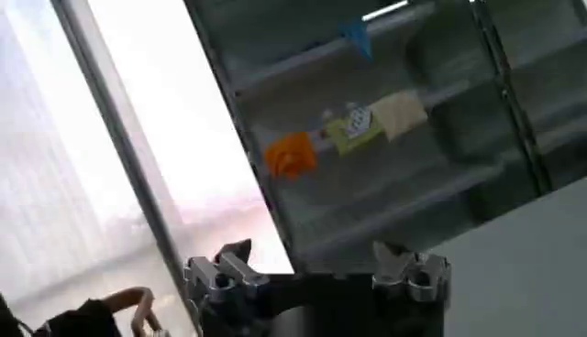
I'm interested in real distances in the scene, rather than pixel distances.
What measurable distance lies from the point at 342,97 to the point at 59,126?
157.4 cm

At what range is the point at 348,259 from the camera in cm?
152.1

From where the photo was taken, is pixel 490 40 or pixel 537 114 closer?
pixel 490 40

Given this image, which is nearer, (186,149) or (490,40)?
(490,40)

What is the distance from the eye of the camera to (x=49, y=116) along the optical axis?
167.4 cm

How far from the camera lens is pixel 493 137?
123.3cm

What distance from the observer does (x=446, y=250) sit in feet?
2.011

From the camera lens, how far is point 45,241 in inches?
67.16

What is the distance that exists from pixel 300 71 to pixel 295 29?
16.30 inches

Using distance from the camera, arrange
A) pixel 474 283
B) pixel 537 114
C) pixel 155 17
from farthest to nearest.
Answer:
pixel 155 17, pixel 537 114, pixel 474 283

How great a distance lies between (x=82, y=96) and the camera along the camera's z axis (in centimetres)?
167.5

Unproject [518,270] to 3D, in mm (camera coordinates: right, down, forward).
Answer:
(345, 152, 462)

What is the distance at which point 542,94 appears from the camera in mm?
1307

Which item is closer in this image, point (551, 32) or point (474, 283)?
point (474, 283)

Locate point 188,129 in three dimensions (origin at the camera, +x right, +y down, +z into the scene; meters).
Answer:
(-0.595, -0.239, 1.696)

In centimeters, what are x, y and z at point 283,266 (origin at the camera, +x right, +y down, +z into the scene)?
(-6.1, 53.9, 173.6)

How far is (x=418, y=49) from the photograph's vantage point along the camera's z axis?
1.423 metres

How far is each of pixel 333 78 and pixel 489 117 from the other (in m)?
0.720

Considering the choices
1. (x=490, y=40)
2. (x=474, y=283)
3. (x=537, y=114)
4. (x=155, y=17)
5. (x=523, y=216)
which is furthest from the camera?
(x=155, y=17)

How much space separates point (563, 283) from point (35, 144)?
87.94 inches

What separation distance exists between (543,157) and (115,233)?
213.0 cm

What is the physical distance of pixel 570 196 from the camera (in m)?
0.618

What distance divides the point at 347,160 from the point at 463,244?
3.130 ft
